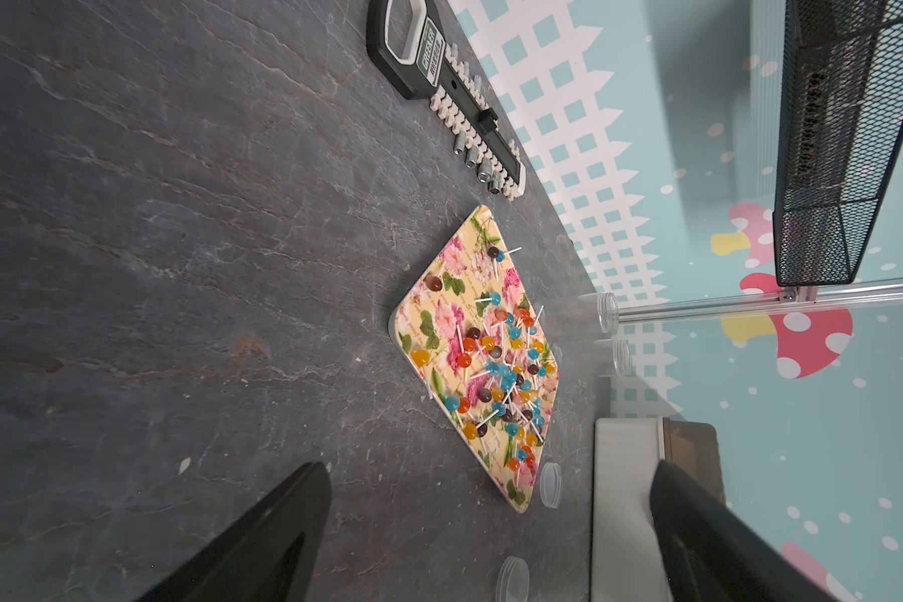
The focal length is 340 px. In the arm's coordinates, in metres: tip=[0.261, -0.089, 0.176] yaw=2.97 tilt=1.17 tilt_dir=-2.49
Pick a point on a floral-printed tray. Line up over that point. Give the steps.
Floral-printed tray: pixel (433, 314)
Where the gripper would land: (223, 440)
Offset right in the picture ≈ 0.153 m
Offset up in the picture ≈ 0.090 m
Picture right, in the arm's axes = (cos(yaw), sin(yaw)) = (cos(2.97), sin(2.97)) = (-0.985, 0.171)
Picture up, in the arm's axes = (-sin(yaw), cos(yaw)) = (-0.171, -0.985)
Move = offset right × picture right + offset up × picture up = 0.153 × (-0.985, 0.171) + 0.090 × (-0.171, -0.985) = (-0.166, -0.062) m
New position = tip + move = (0.261, -0.089) + (-0.166, -0.062) = (0.095, -0.151) m
Distance to move = √((-0.166)² + (-0.062)²) = 0.177 m
Already lined up (within 0.02 m)? 0.177 ≥ 0.02, so no
